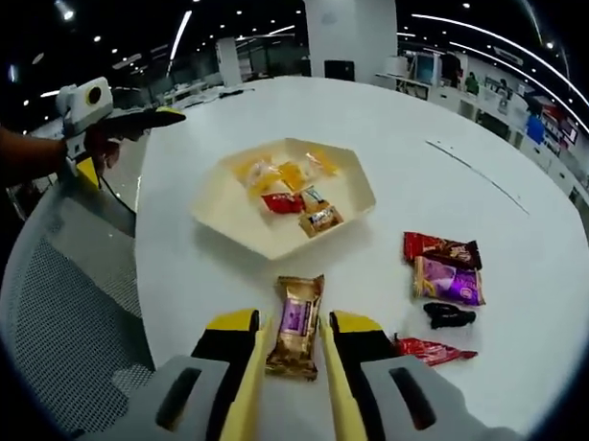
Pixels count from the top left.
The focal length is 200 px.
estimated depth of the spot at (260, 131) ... 43.8 centimeters
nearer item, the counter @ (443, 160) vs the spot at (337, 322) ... the spot at (337, 322)
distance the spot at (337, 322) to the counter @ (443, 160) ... 38.7 centimeters
